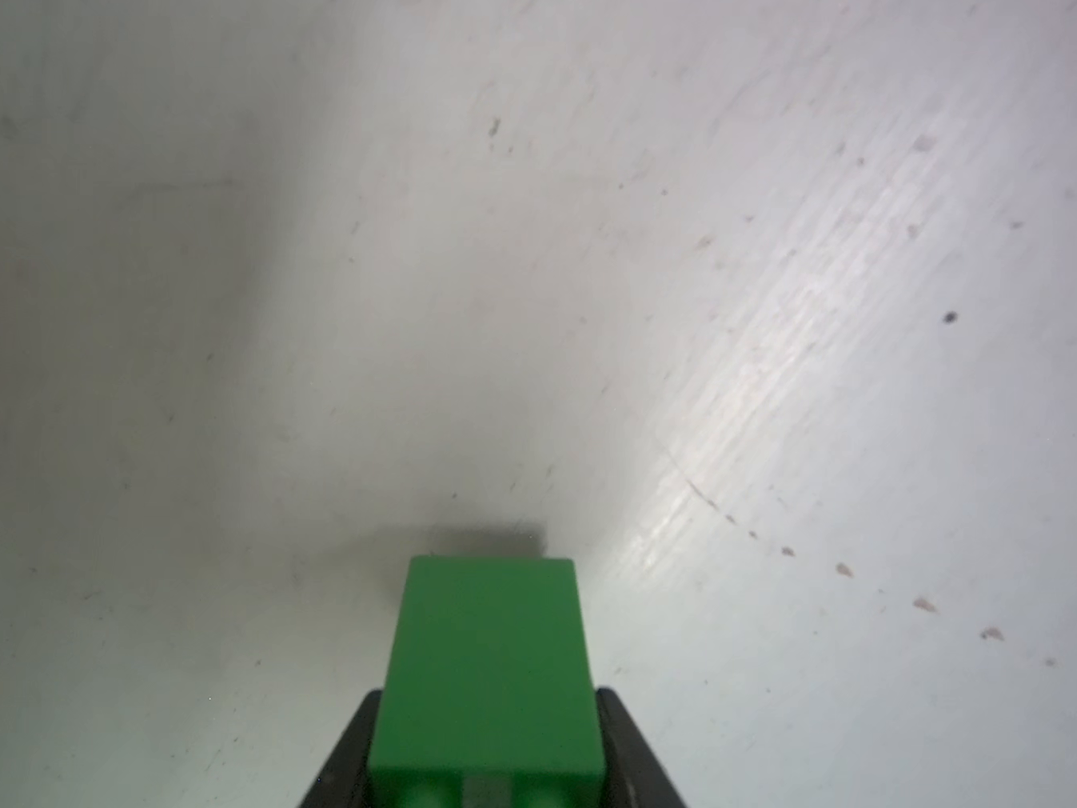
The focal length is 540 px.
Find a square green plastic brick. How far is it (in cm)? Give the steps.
Pixel: (488, 744)
Opposite edges: (375, 728), (599, 728)
Size in the image = 599 - 375 = 224 px
Real size: about 3.2 cm
Depth = focal length * real size / size in the image = 540 * 3.2 / 224 = 7.7 cm
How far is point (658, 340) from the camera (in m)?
0.099
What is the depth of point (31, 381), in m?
0.115
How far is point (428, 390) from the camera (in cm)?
10.7
